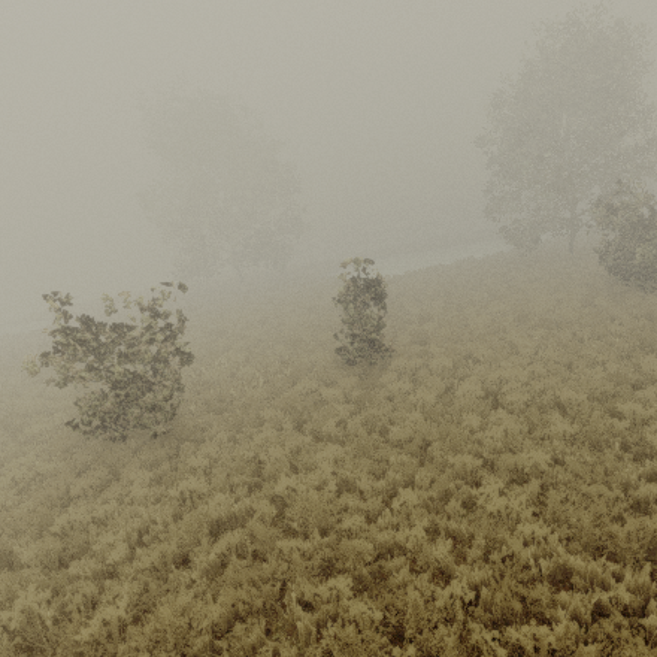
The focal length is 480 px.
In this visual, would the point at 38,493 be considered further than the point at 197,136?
No

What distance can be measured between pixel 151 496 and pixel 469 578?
6419 millimetres

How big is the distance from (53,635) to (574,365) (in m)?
11.9

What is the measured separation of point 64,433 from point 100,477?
8.79 feet

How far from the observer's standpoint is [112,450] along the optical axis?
11803 millimetres

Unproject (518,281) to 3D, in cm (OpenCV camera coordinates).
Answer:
(1053, -257, 2543)

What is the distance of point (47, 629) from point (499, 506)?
6.54 meters

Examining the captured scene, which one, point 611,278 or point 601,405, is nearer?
point 601,405

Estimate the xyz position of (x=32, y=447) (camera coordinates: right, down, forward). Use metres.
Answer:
(-7.58, 3.10, 13.16)

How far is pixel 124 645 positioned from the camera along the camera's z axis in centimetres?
585

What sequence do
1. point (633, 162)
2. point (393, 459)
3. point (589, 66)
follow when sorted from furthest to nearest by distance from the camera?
point (633, 162) → point (589, 66) → point (393, 459)

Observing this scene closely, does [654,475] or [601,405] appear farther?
[601,405]

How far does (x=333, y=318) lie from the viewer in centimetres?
2435

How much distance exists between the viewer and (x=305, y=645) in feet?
18.5

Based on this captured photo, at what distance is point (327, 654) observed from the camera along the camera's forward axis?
5.21m

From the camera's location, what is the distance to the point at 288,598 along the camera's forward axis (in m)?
6.26

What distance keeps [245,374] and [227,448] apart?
477 centimetres

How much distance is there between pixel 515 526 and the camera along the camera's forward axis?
6627mm

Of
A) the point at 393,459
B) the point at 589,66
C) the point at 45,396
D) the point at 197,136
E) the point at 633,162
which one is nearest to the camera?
the point at 393,459

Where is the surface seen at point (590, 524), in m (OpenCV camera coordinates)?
(3.50, 2.63, 5.98)

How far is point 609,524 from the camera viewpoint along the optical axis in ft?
19.4

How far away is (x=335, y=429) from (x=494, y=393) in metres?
4.11
